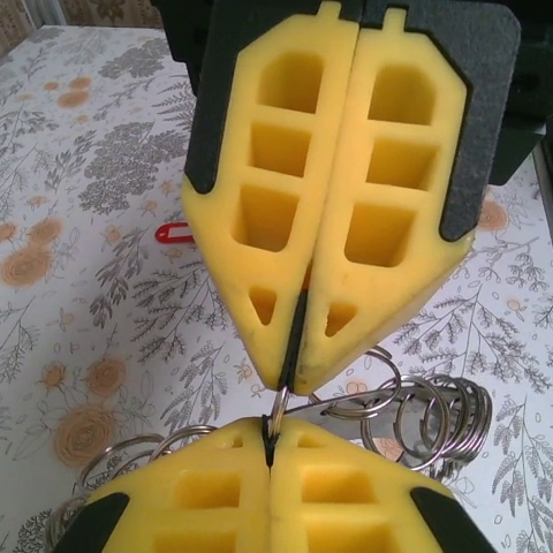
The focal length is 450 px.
Input: The key at x=171, y=232 — how far ahead of the fingertips along the approach axis? Answer in metres. Reply in plain English.
Output: 0.31 metres in the pointing direction.
Input: The key at x=171, y=232 is on the left or the right of the end effector? Reply in plain English.
Output: Left, no doubt.
